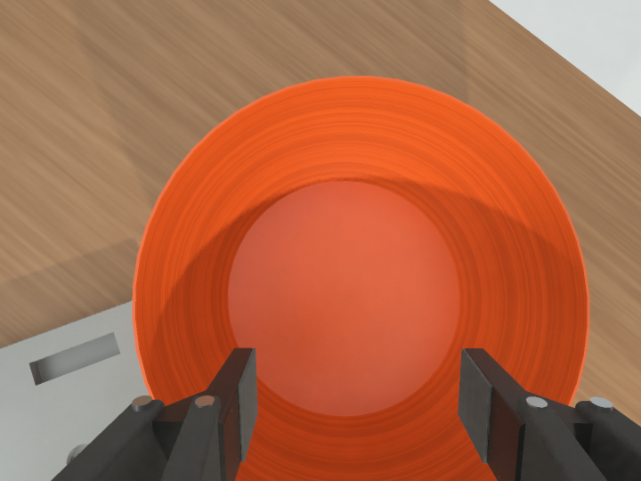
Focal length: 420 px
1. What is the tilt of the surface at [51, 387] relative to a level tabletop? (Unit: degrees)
0 degrees
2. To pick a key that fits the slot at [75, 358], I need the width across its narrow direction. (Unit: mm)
14 millimeters
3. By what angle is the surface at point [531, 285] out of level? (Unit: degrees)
72 degrees
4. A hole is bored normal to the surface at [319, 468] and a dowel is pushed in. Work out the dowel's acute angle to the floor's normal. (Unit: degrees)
69 degrees
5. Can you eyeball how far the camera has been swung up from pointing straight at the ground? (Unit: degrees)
9 degrees
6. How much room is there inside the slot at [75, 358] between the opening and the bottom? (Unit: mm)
7 millimeters
